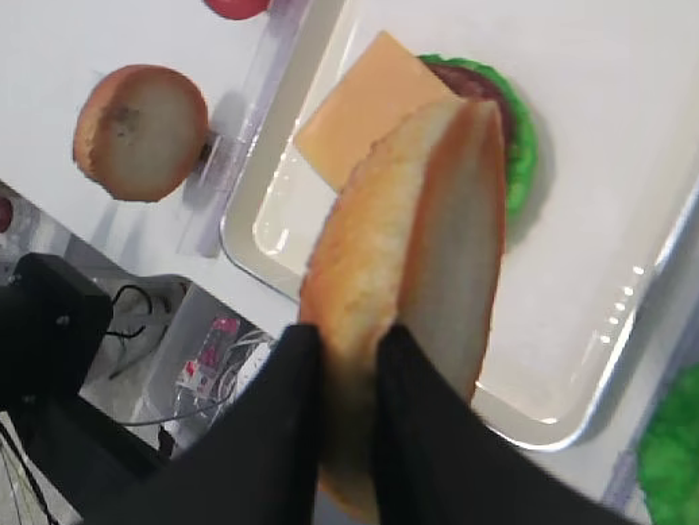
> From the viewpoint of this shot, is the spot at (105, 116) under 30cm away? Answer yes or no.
no
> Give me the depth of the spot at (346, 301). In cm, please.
11.4
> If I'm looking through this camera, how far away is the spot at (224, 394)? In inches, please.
49.1
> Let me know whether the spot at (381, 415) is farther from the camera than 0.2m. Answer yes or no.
no
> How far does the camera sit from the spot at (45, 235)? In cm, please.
113.9
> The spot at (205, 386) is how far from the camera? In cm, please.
126.4
